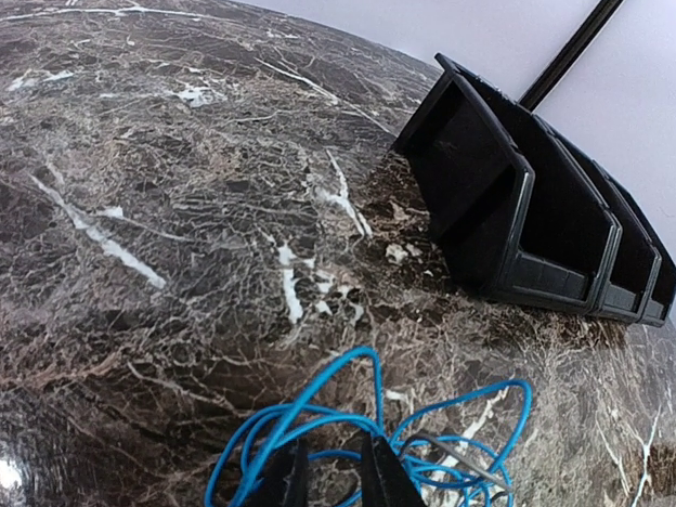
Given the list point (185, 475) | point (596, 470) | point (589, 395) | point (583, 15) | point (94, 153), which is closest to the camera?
point (185, 475)

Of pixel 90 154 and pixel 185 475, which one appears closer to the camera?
pixel 185 475

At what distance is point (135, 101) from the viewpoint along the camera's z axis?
18.3 cm

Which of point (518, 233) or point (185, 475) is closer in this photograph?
point (185, 475)

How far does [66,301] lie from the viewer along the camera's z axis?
106 millimetres

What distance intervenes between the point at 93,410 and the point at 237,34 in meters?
0.329

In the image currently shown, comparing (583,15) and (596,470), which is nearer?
(596,470)

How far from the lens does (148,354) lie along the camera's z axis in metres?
0.112

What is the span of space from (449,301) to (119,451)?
0.569 feet

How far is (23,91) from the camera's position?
14.6 cm

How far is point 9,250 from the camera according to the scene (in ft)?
0.338

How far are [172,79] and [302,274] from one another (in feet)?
0.531

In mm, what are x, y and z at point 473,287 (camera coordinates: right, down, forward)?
(81, 20, 211)

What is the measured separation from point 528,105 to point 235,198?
825mm

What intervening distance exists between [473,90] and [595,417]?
240 mm

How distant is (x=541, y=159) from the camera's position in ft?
0.896

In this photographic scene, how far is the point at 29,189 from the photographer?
121 millimetres

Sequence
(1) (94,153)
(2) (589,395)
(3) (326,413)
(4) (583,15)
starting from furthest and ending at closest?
(4) (583,15)
(2) (589,395)
(1) (94,153)
(3) (326,413)

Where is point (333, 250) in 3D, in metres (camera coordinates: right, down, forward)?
(-0.002, -0.001, 0.183)

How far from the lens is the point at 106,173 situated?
146 mm

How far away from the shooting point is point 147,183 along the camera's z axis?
15.4 centimetres

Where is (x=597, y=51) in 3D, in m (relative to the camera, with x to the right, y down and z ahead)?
(0.580, -0.448, 0.603)

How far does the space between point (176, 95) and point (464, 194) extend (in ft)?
0.605
